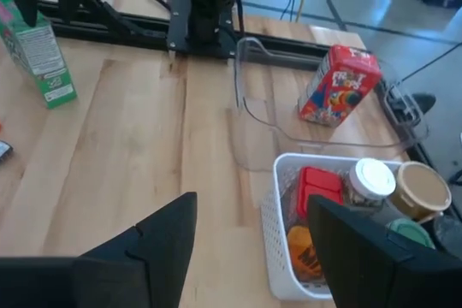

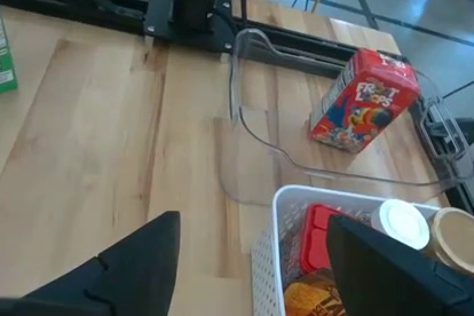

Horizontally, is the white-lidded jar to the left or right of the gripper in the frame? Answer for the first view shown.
Right.
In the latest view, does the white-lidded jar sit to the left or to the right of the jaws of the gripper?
Right.
